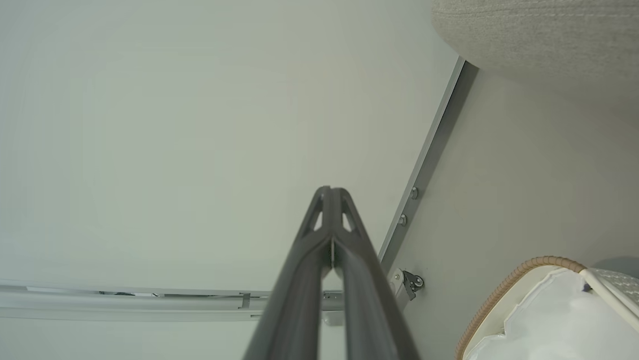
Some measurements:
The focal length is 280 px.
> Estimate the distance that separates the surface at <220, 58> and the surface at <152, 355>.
About 71.0cm
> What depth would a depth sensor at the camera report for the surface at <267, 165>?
About 68.9cm
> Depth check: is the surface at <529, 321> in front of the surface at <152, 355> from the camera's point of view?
Yes
